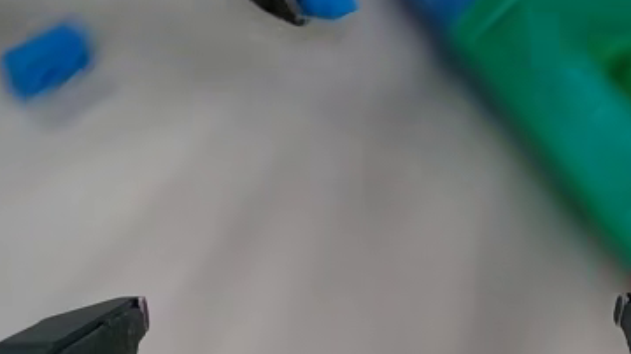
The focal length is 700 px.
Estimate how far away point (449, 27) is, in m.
0.269
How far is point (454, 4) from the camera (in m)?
0.267
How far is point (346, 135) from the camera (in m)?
0.259
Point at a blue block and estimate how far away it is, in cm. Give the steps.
Location: (44, 62)
Opposite edges: (6, 81), (87, 41)
Apparent span = √((87 - 6)² + (81 - 41)²) = 90 px
Real span ≈ 3.2 cm
Distance = focal length × real span / apparent span = 700 × 3.2 / 90 = 24.9 cm
